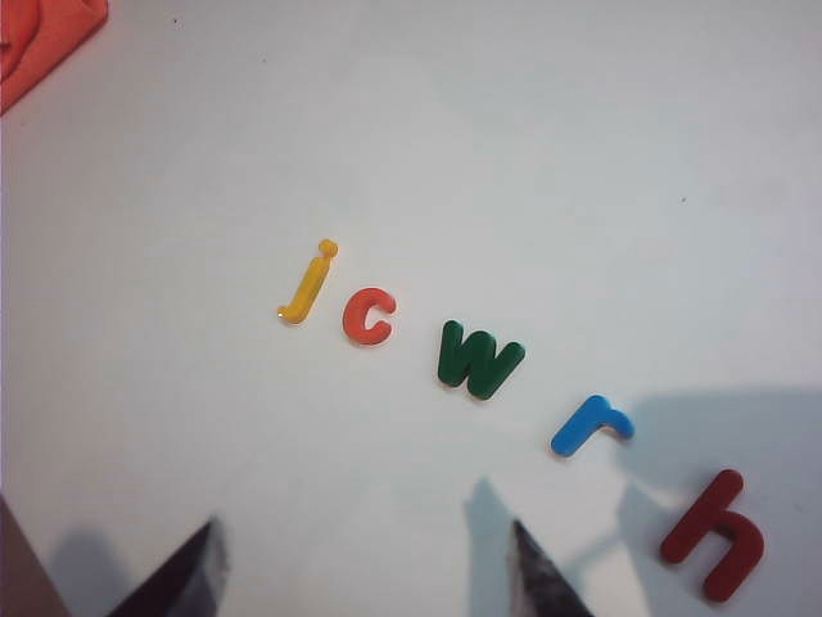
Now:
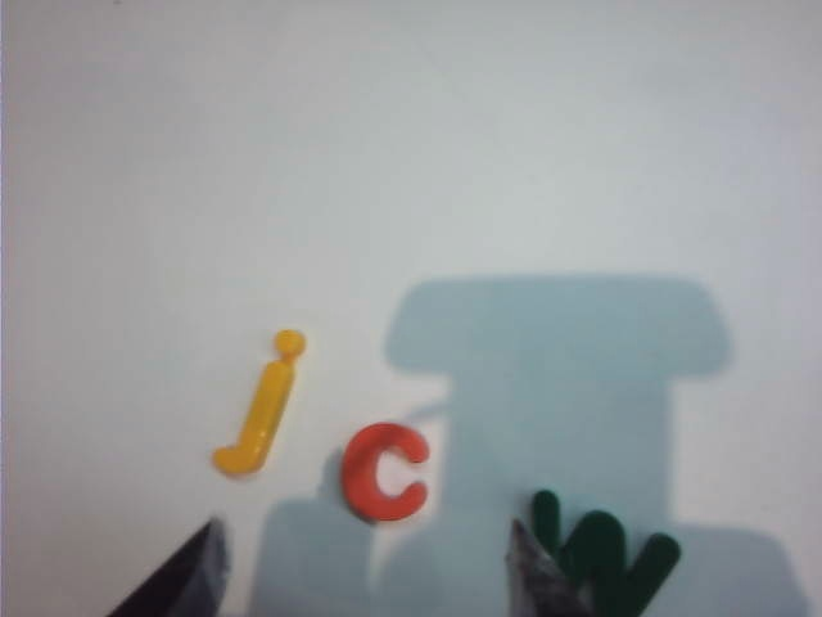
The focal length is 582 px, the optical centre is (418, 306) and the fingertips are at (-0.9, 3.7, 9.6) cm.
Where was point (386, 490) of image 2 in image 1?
[366, 326]
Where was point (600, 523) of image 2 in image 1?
[479, 337]
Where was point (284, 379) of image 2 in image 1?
[322, 267]
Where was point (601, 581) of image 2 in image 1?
[473, 370]
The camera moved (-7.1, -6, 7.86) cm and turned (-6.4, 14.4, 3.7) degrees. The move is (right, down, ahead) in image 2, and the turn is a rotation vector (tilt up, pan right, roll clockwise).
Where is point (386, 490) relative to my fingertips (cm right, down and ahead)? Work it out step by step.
Same point in image 1: (366, 326)
Lens distortion: small
Corrected for the turn = (366, 326) rotated by (6.4, -14.4, -3.7) degrees = (211, 268)
Parallax in y = 268 - 490 = -222 px
Pixels from centre = 268 - 306 = -38 px
Depth = (focal length · move down - pixels from centre · move ahead) / parallax = (582 · (-6) - (-38) · 7.86) / (-222) = (-3492 - (-298.68)) / (-222) = -3193.32 / (-222) = 14.4 cm
Right of the camera = (x - centre x) · depth / focal length = (386 - 418) · 14.4 / 582 = -0.8 cm
Down from the camera = (y - centre y) · depth / focal length = (490 - 306) · 14.4 / 582 = 4.6 cm
Offset = (right, down, depth) - fingertips = (-0.8, 4.6, 14.4) - (-0.9, 3.7, 9.6) = (0.1, 0.9, 4.8) cm
If I closed now, would that point be between the fingertips? no
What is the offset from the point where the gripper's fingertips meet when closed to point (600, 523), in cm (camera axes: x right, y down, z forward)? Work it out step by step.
Same point in image 1: (479, 337)
Lens distortion: small
Corrected for the turn = (479, 337) rotated by (6.4, -14.4, -3.7) degrees = (332, 272)
Parallax in x = 332 - 600 = -268 px
Pixels from centre = 332 - 418 = -86 px
Depth = (focal length · move right - pixels from centre · move ahead) / parallax = (582 · (-7.1) - (-86) · 7.86) / (-268) = (-4132.2 - (-675.96)) / (-268) = -3456.24 / (-268) = 12.9 cm
Right of the camera = (x - centre x) · depth / focal length = (600 - 418) · 12.9 / 582 = 4.0 cm
Down from the camera = (y - centre y) · depth / focal length = (523 - 306) · 12.9 / 582 = 4.8 cm
Offset = (right, down, depth) - fingertips = (4.0, 4.8, 12.9) - (-0.9, 3.7, 9.6) = (4.9, 1.1, 3.3) cm
If I closed now, would that point be between the fingertips? no
